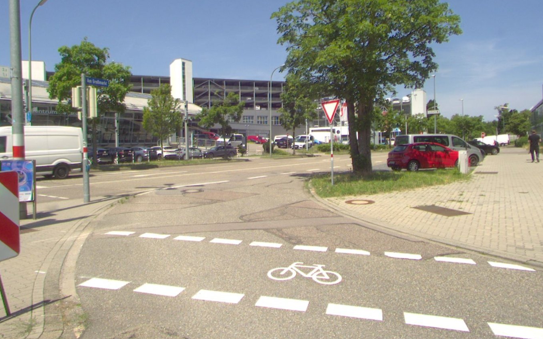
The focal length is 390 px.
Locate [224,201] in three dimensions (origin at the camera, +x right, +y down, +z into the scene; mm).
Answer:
(-1361, 871, 11437)

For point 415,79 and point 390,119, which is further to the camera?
point 390,119

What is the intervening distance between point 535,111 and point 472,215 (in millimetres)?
85167

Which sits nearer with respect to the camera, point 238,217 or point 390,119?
point 238,217

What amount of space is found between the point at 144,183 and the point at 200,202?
625 cm

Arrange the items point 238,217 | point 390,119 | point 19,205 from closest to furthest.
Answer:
point 19,205
point 238,217
point 390,119

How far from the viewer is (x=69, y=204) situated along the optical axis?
1054 cm

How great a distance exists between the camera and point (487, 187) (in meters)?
12.9

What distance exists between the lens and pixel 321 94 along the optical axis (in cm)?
1624

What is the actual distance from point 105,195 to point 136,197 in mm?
1327

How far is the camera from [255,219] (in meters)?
8.55

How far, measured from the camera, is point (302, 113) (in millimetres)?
44775

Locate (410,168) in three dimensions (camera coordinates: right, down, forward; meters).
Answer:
(6.73, -0.05, 19.60)

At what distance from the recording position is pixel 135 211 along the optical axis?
9378mm

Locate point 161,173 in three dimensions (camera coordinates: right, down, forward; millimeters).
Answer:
(-6273, 206, 22221)

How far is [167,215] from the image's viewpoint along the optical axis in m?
8.90

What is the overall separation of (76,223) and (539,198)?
11097mm

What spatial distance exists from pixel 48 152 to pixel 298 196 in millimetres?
12949

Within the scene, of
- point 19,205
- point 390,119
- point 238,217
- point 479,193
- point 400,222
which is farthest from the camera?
point 390,119

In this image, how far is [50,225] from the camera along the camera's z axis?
7660 mm

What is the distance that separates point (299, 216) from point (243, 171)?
14.7 metres

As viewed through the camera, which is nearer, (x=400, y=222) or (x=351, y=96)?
(x=400, y=222)

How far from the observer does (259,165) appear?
3022 cm
